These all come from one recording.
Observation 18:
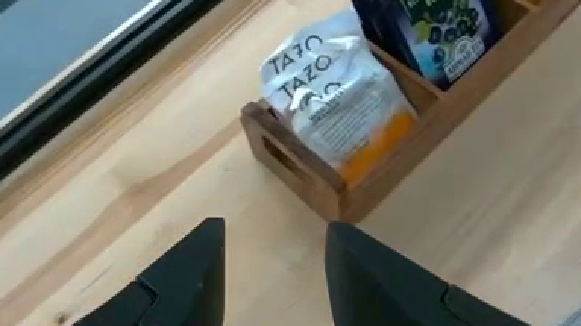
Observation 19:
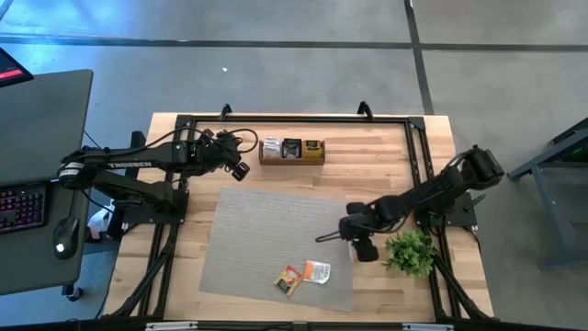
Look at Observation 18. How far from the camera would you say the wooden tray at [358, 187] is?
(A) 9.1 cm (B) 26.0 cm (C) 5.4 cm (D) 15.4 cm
(B)
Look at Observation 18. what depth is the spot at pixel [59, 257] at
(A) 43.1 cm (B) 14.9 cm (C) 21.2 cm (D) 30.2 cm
(D)
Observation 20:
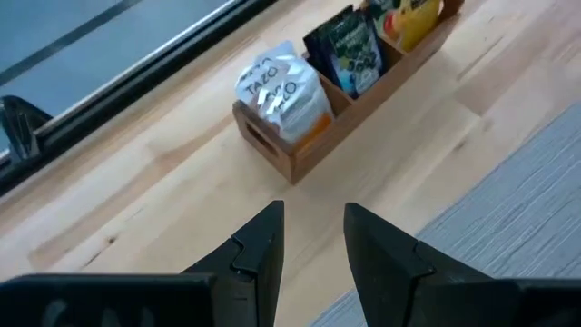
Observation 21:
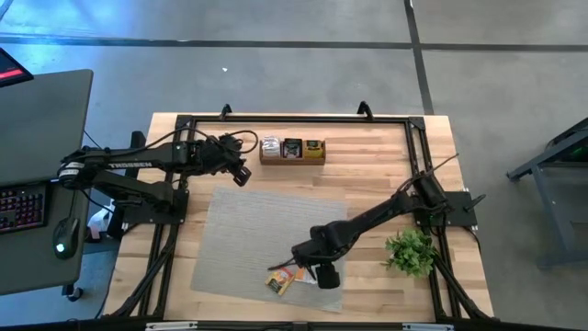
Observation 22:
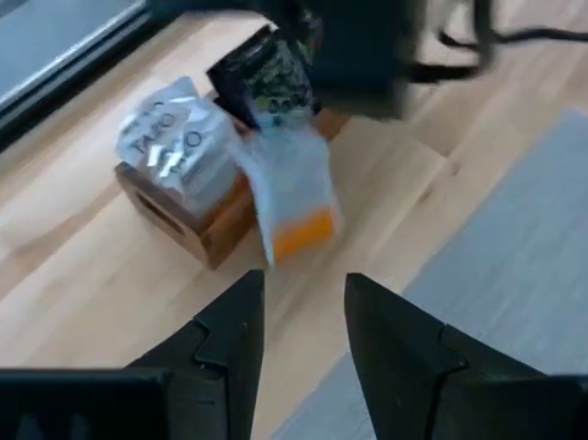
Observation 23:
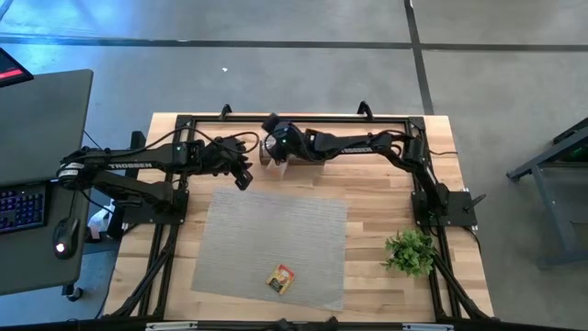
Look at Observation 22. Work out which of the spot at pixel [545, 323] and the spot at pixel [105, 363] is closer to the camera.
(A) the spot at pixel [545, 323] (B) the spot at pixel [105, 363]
(B)
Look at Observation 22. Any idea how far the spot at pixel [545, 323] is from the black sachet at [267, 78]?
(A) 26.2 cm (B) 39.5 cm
(A)
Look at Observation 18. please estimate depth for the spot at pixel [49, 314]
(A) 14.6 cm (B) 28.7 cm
(B)
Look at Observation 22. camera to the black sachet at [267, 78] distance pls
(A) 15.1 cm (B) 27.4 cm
(B)
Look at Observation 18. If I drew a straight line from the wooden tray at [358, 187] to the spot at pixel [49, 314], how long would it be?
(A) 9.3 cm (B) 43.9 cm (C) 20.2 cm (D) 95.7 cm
(C)
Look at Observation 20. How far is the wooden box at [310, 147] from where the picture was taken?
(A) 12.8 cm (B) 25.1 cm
(B)
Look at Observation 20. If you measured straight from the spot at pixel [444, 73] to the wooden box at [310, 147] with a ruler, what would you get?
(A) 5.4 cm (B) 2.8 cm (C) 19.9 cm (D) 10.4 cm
(C)
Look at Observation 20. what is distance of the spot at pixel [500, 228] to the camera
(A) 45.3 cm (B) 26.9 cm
(B)
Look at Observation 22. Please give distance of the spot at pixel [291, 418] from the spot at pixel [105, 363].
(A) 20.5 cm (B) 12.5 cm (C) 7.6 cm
(B)
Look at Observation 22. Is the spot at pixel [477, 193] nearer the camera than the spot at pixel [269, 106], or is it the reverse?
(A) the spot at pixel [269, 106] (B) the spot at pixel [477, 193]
(A)
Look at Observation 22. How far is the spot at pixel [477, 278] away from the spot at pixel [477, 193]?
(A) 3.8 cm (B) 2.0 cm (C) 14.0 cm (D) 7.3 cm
(D)
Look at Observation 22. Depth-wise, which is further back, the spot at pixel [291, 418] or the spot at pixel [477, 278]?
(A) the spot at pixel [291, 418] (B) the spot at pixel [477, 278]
(B)
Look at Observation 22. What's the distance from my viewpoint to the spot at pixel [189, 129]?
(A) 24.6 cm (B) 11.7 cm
(A)
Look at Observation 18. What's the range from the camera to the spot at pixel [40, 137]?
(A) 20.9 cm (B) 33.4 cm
(B)
